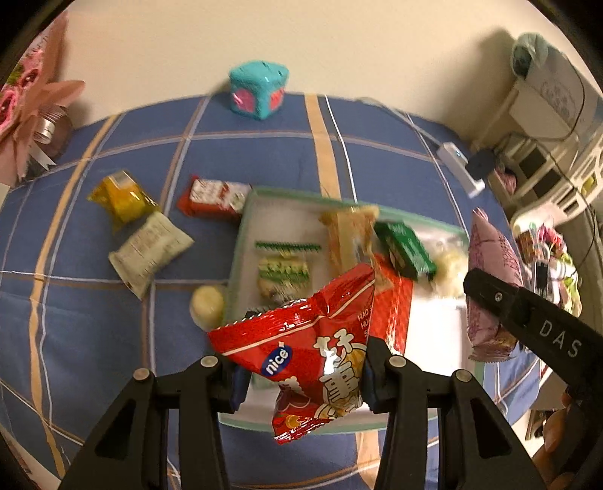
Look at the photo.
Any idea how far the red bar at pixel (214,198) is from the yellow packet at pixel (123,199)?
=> Roughly 11.3cm in a straight line.
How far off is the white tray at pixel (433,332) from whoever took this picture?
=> Depth: 23.1cm.
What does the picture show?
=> A black gripper is holding a red snack bag over a tray of assorted packets on a table with a blue striped cloth.
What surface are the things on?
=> They are on a table covered with a blue cloth with tan and white stripes.
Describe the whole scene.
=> A black gripper holds a red snack bag above a white tray with a green rim, which contains several other packets. More packets and a small round pale object lie around the tray on a blue striped cloth. A teal and pink box stands near the wall at the back, and a pink wrapped bouquet is at the left.
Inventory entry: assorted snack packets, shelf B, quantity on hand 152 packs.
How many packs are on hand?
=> There are 152 packs on hand.
